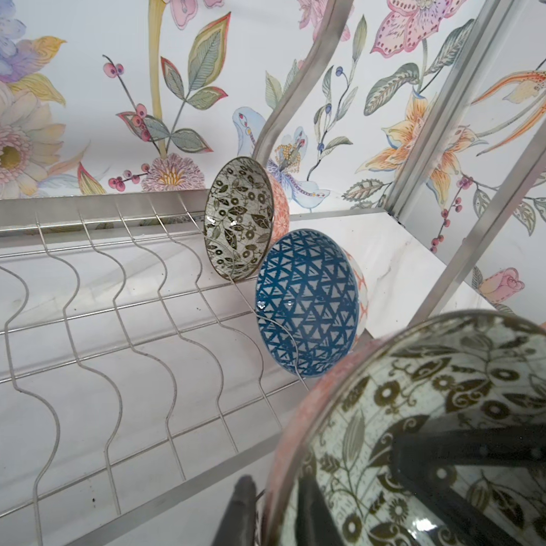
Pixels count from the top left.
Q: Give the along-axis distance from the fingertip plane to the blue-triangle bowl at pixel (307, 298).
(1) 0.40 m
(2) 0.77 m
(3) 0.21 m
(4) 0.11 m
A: 3
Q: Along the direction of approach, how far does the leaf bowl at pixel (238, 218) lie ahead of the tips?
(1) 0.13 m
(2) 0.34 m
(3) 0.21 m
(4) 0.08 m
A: 2
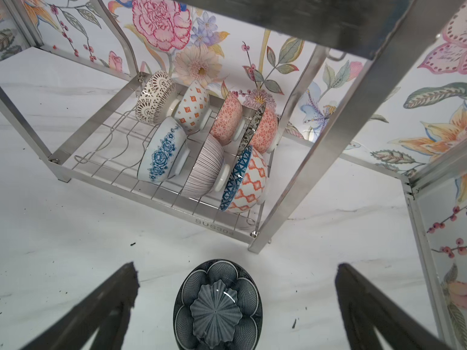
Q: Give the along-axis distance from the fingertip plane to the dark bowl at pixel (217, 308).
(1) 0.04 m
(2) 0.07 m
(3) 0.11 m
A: 3
